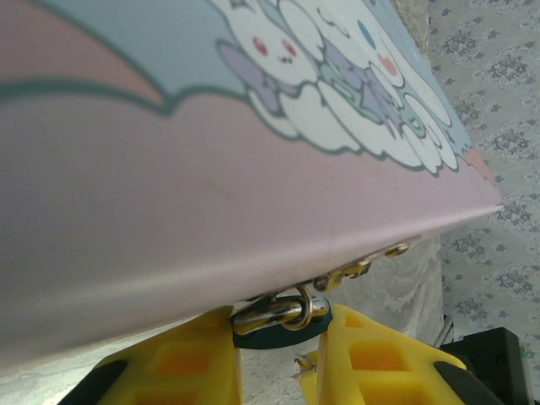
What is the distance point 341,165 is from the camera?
0.07m

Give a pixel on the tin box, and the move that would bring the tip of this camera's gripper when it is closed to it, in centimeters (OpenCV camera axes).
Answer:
(210, 194), offset (-1.0, -3.6, -4.7)

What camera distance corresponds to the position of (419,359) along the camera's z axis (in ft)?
0.21

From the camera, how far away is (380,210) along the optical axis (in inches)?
2.72

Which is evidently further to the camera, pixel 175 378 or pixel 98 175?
pixel 175 378

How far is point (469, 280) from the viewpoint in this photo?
54.9cm

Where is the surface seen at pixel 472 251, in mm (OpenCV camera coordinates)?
(338, 80, 542)

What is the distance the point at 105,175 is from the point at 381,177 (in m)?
0.06

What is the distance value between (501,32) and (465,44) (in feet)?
0.15

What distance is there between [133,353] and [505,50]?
626 millimetres

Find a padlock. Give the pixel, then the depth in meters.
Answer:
[285, 322], 0.072 meters

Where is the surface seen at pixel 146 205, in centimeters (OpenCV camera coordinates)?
(-1.5, 0.0, 4.0)

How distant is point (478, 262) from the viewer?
21.18 inches

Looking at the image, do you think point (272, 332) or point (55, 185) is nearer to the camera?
point (55, 185)

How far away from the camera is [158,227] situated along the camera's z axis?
40 mm

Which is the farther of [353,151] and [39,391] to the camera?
[39,391]

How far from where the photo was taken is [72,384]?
0.404 ft

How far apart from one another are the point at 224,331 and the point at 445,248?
1.924 feet

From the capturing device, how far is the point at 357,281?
0.31 meters
